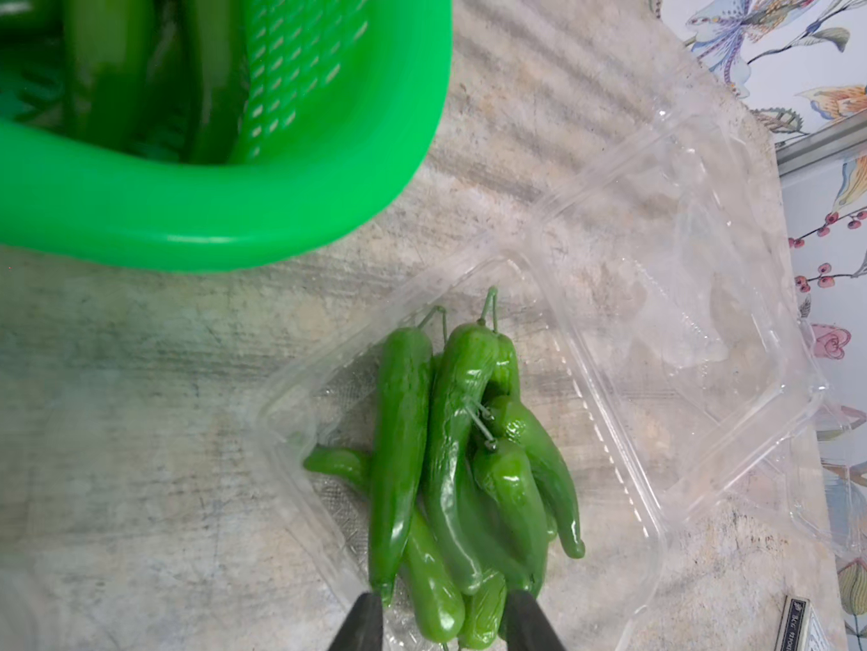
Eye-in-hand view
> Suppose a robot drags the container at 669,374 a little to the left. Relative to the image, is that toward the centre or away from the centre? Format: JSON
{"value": "toward the centre"}
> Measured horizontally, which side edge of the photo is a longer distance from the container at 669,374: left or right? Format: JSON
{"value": "left"}
